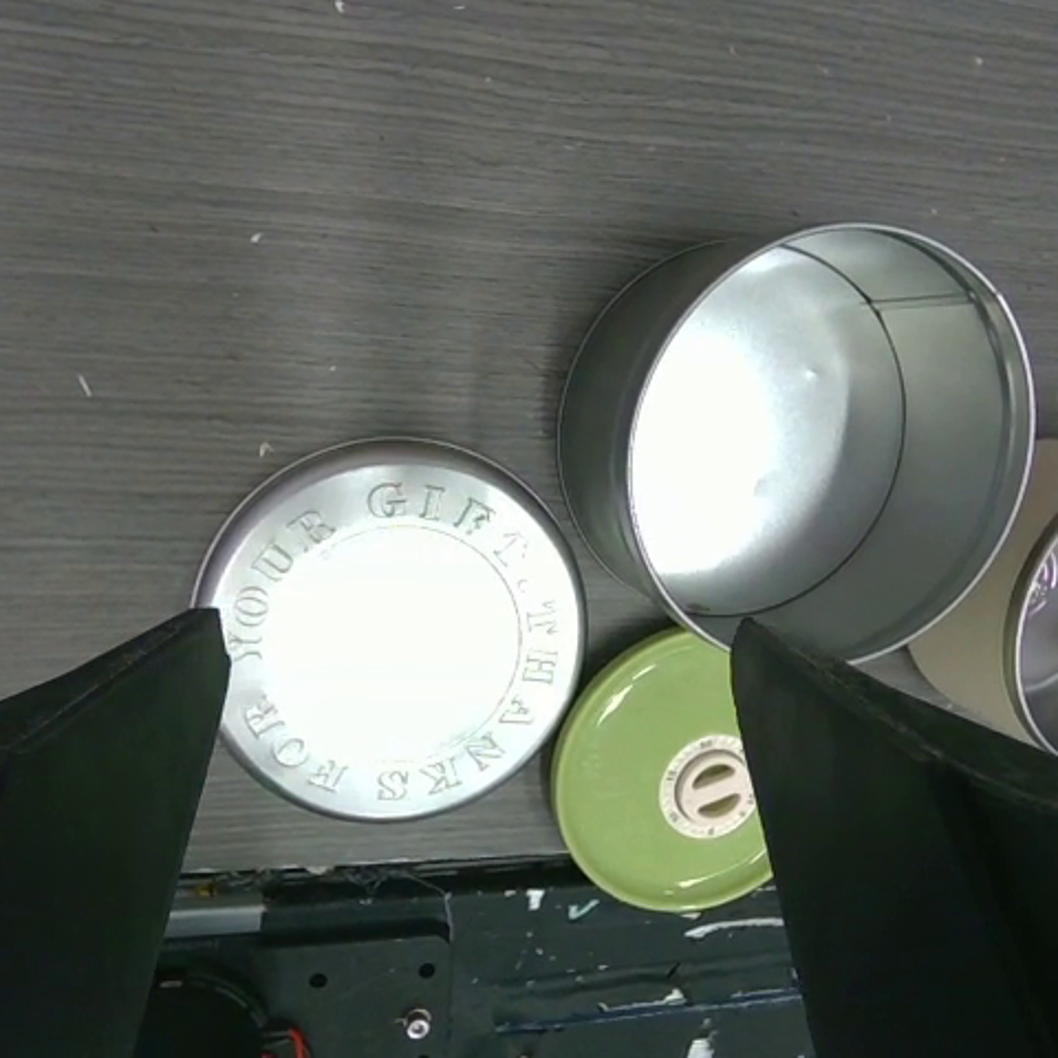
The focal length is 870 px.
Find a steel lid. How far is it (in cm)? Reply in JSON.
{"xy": [393, 589], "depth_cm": 28.1}
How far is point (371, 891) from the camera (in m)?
0.320
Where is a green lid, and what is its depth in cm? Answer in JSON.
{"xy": [653, 794], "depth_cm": 32.2}
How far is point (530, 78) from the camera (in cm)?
27.2
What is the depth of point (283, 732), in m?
0.283
